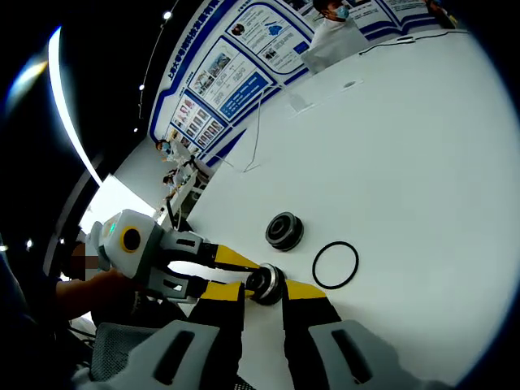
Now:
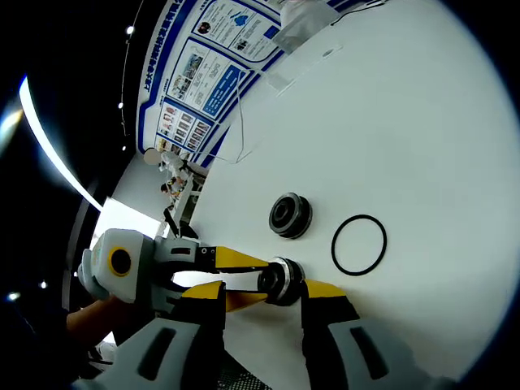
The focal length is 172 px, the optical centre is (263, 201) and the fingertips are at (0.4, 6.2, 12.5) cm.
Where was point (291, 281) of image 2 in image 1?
[275, 286]
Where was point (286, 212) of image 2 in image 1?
[281, 228]
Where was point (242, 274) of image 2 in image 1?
[235, 272]
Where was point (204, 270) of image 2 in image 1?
[202, 263]
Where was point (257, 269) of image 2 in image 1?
[249, 270]
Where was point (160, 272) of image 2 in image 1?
[162, 257]
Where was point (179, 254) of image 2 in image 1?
[184, 245]
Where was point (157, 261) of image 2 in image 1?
[162, 247]
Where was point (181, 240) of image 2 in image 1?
[187, 233]
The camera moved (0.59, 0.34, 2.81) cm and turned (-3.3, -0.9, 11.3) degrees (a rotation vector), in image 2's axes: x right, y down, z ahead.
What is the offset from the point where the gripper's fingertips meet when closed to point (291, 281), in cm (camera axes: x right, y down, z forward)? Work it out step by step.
In image 1: (275, 286)
Lens distortion: too large to triangulate
Depth ≈ 11.7 cm
Right of the camera ≈ 2.1 cm
Down from the camera ≈ 5.9 cm
Offset = (right, down, depth) − fingertips = (2.1, 5.9, 11.7) − (0.4, 6.2, 12.5) = (1.7, -0.3, -0.8) cm
Would closing now pinch that exact spot? yes
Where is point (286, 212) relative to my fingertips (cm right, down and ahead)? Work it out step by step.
In image 1: (281, 228)
Lens distortion: small
Without the rotation = (281, 228) rotated by (3.3, 0.9, -11.3) degrees = (288, 214)
Parallax in x = 288 − 286 = 2 px, too small to triangulate
Depth ≈ 14.9 cm
Right of the camera = (x − centre x) × depth ÷ focal length = (286 − 263) × 14.9 ÷ 172 = 2.0 cm
Down from the camera = (y − centre y) × depth ÷ focal length = (212 − 201) × 14.9 ÷ 172 = 1.0 cm
Offset = (right, down, depth) − fingertips = (2.0, 1.0, 14.9) − (0.4, 6.2, 12.5) = (1.6, -5.2, 2.4) cm
Would closing now pinch that exact spot? no
